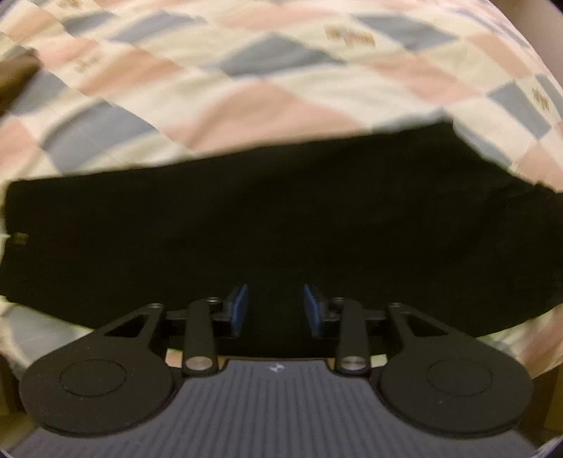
Along the camera's viewing axis, the quilt located at (246,88) is 27.7 centimetres out.
The depth at the point at (302,202) is 21.9 centimetres.
From the camera, the checked bedspread located at (267,88) is more distant than the black garment located at (282,226) by 6.0 centimetres.
